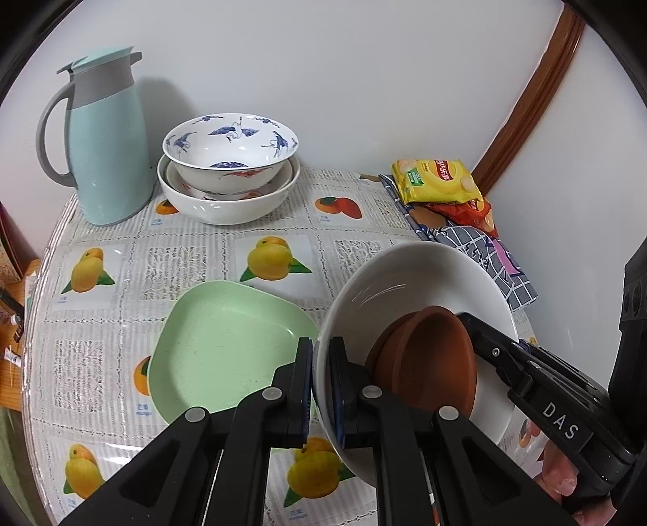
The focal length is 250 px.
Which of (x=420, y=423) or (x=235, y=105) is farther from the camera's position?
(x=235, y=105)

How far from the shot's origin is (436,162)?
424 mm

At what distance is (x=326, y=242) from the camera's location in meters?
0.34

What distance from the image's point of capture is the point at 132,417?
156 mm

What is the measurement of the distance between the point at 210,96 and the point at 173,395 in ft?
1.31

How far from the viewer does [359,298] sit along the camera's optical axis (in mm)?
114

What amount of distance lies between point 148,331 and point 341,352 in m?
0.21

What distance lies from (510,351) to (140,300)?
31.4cm

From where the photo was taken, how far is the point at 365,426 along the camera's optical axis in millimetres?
66

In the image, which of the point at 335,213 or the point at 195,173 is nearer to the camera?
the point at 195,173

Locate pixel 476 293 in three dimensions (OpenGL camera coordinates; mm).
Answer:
(93, -7, -125)

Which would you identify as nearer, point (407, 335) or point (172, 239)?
point (407, 335)

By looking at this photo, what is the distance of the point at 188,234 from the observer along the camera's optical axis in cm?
28.2

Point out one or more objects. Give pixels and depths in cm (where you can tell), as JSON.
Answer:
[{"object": "green plate", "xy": [227, 344], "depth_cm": 21.4}, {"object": "light blue jug", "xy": [105, 150]}]

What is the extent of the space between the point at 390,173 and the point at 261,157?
320 millimetres

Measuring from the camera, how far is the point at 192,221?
0.29 m

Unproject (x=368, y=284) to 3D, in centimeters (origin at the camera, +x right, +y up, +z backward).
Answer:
(2.3, -0.1, -11.4)

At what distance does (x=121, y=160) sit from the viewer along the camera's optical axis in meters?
0.20
